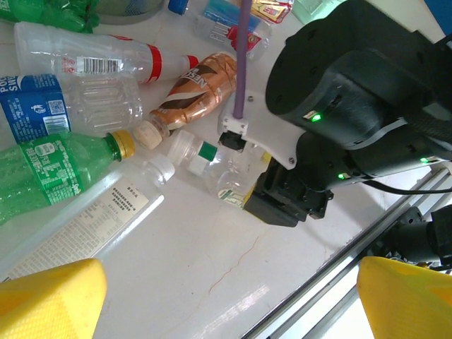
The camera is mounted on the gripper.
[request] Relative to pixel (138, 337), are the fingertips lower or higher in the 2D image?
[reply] The fingertips are higher in the 2D image.
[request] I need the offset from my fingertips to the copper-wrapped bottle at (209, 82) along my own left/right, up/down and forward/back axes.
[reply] 2.4 centimetres left, 2.0 centimetres up and 28.2 centimetres forward to get there.
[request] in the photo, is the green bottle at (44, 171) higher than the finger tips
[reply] Yes.
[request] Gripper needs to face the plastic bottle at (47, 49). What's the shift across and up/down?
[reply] 17.5 centimetres left and 6.1 centimetres up, roughly.
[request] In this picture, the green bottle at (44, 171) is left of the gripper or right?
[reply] My answer: left.
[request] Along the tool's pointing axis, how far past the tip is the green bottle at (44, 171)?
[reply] 13.3 centimetres or so.
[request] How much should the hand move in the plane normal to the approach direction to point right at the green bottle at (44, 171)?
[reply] To line the gripper up with the green bottle at (44, 171) in its own frame, it should move 15.2 centimetres left and 2.8 centimetres down.
